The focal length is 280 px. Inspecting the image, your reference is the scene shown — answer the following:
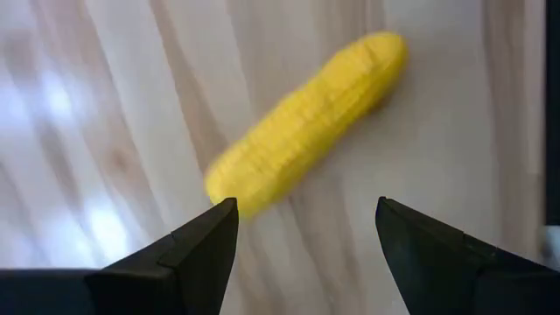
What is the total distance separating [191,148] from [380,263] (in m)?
0.14

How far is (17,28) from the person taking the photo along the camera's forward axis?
0.602ft

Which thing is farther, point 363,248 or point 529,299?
point 363,248

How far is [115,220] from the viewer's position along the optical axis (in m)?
0.22

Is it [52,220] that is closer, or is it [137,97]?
[137,97]

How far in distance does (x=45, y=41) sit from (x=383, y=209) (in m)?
0.23

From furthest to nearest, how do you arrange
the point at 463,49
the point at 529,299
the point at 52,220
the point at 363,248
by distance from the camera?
the point at 52,220 → the point at 363,248 → the point at 463,49 → the point at 529,299

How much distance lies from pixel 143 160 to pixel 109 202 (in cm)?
5.1

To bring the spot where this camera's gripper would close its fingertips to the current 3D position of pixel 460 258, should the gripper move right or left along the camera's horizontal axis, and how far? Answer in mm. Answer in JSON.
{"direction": "right", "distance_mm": 30}

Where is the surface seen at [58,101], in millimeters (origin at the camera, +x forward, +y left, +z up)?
(195, 156, 40)

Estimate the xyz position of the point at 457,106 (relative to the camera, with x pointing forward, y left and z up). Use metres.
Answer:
(0.139, -0.086, 0.027)

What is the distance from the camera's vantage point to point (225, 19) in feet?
0.50

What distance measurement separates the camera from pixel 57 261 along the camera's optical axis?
24.8 centimetres

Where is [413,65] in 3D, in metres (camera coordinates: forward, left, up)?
(0.138, -0.064, 0.046)

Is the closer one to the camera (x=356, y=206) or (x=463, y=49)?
(x=463, y=49)

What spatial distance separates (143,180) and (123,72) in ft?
0.24

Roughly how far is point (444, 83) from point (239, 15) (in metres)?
0.11

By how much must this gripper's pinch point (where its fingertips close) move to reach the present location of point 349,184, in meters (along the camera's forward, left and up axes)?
(0.055, -0.029, 0.005)

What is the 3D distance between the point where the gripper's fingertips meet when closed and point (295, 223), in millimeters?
74

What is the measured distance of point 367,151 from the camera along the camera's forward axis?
0.512 feet

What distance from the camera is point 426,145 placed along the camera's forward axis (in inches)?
5.82

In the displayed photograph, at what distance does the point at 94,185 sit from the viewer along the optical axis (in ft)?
0.69

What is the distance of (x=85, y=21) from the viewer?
171 millimetres

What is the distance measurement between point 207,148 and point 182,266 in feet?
0.41

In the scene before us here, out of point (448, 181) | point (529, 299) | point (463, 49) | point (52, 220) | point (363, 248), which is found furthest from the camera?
point (52, 220)

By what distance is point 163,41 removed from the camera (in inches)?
6.45

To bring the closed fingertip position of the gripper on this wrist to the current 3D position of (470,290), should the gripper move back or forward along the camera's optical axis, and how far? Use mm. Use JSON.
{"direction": "back", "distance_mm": 49}
